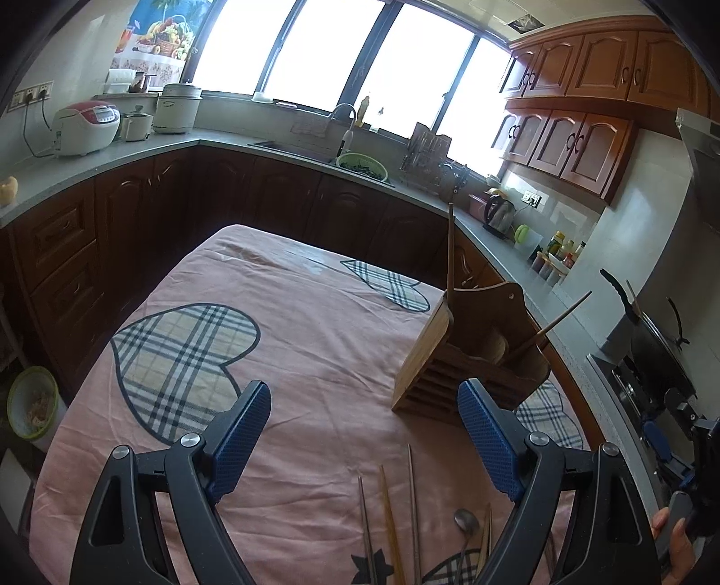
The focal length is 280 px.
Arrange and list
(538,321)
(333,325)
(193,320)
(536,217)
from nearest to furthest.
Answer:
(193,320) < (333,325) < (538,321) < (536,217)

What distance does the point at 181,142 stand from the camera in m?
1.019

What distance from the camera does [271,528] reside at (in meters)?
0.184

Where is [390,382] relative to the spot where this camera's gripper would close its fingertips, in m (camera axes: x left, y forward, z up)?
(-0.039, 0.269, -0.075)

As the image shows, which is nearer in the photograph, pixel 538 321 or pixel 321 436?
pixel 321 436

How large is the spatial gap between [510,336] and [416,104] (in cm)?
209.5

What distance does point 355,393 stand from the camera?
0.358 meters

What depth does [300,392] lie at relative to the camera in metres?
0.325

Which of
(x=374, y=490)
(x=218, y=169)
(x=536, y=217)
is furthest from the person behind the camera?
(x=536, y=217)

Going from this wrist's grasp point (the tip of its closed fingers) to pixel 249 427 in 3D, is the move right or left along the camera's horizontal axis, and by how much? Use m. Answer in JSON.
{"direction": "left", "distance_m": 0.043}

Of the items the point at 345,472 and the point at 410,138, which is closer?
the point at 345,472

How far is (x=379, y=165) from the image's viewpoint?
165.2 cm

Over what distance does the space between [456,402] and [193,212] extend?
174.6 cm

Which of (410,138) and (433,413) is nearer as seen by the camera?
(433,413)

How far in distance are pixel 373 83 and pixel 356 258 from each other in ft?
4.590

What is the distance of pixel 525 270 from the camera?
1.159 metres

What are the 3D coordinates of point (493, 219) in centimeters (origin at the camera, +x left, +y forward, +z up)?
(-83.6, 159.0, 56.7)

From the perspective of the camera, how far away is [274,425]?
27.5 cm

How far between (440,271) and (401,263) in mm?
241

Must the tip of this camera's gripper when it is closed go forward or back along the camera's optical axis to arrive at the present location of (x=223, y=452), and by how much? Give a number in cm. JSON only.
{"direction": "back", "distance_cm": 6.0}

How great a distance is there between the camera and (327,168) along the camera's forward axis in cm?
134.1

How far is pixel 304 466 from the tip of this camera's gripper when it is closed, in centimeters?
18.8

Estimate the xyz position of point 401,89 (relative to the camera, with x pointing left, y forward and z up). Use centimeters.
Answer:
(-28.2, 162.0, 165.7)

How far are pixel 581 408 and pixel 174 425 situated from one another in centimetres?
78.8

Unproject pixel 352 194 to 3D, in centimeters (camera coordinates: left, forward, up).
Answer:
(6.5, 142.9, 61.7)

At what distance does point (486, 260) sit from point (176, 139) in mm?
1716

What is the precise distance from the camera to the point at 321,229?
1.530 m
